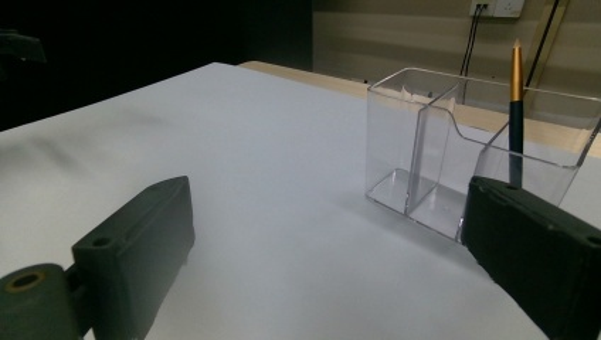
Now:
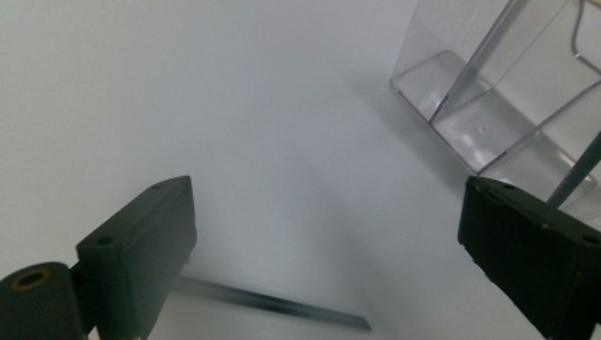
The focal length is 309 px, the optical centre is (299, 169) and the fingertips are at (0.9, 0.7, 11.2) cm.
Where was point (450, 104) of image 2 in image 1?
[412, 197]
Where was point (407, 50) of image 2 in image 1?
[369, 173]
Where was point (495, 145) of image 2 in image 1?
[457, 217]
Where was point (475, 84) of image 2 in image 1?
[423, 182]
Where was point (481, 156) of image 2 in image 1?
[451, 227]
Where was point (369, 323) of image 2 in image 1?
out of view
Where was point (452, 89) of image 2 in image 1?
[409, 189]
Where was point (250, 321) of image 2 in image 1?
out of view
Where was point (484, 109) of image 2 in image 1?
[439, 198]
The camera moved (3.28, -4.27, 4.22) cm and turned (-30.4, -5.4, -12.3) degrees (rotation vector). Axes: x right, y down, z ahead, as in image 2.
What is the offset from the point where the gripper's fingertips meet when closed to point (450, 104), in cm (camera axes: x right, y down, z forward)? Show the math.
Same point in image 1: (412, 197)
Lens distortion: small
Corrected for the turn = (412, 197) rotated by (30.4, 5.4, 12.3) degrees = (467, 54)
Parallax in y = 54 - 104 = -50 px
Pixels from centre = 54 - 169 = -115 px
Depth = (focal length × move down - pixels from centre × move ahead) / parallax = (309 × (-4.27) - (-115) × 4.22) / (-50) = (-1319.43 - (-485.3)) / (-50) = -834.13 / (-50) = 16.7 cm
Right of the camera = (x - centre x) × depth / focal length = (450 - 299) × 16.7 / 309 = 8.2 cm
Down from the camera = (y - centre y) × depth / focal length = (104 - 169) × 16.7 / 309 = -3.5 cm
Offset = (right, down, depth) - fingertips = (8.2, -3.5, 16.7) - (0.9, 0.7, 11.2) = (7.3, -4.2, 5.5) cm
Between the fingers? no
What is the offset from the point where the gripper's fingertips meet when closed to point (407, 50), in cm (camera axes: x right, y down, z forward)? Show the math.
Same point in image 1: (369, 173)
Lens distortion: small
Corrected for the turn = (369, 173) rotated by (30.4, 5.4, 12.3) degrees = (430, 14)
Parallax in y = 14 - 50 = -36 px
Pixels from centre = 14 - 169 = -155 px
Depth = (focal length × move down - pixels from centre × move ahead) / parallax = (309 × (-4.27) - (-155) × 4.22) / (-36) = (-1319.43 - (-654.1)) / (-36) = -665.33 / (-36) = 18.5 cm
Right of the camera = (x - centre x) × depth / focal length = (407 - 299) × 18.5 / 309 = 6.5 cm
Down from the camera = (y - centre y) × depth / focal length = (50 - 169) × 18.5 / 309 = -7.1 cm
Offset = (right, down, depth) - fingertips = (6.5, -7.1, 18.5) - (0.9, 0.7, 11.2) = (5.6, -7.8, 7.3) cm
Between the fingers? no
